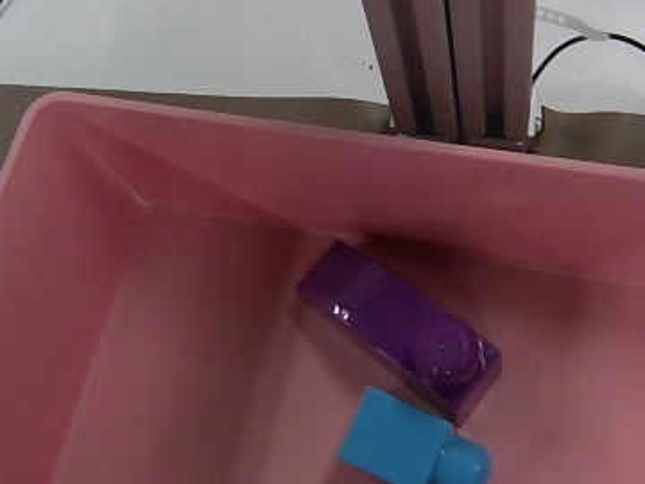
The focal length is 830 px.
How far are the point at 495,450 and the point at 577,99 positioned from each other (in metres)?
0.258

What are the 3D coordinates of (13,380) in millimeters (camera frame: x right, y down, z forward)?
(-129, 58, 359)

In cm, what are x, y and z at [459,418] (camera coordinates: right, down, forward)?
(5.7, 7.3, 34.6)

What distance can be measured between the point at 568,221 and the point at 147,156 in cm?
18.6

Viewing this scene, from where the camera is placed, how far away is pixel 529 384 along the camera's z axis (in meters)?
0.363

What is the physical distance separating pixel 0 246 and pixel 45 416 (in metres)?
0.089

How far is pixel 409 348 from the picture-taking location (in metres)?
0.340

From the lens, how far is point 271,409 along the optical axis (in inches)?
15.12

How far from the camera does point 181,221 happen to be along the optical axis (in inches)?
16.72

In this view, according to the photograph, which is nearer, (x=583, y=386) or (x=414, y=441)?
(x=414, y=441)

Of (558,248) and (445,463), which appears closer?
(445,463)

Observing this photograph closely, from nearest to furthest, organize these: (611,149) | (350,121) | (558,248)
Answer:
(558,248), (611,149), (350,121)

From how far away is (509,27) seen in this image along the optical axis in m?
0.292

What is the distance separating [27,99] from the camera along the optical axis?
47.4 cm

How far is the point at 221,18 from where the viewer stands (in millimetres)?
601

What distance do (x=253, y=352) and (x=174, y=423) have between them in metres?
0.048

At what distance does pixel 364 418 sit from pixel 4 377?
149 millimetres

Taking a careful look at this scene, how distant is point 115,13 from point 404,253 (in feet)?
1.136

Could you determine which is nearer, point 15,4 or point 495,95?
point 495,95

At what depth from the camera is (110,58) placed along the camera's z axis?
608 mm

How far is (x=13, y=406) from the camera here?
36.2cm

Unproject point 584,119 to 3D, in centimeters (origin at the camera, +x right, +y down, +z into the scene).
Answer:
(12.9, -6.0, 39.8)

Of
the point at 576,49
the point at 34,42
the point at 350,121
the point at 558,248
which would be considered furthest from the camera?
the point at 34,42
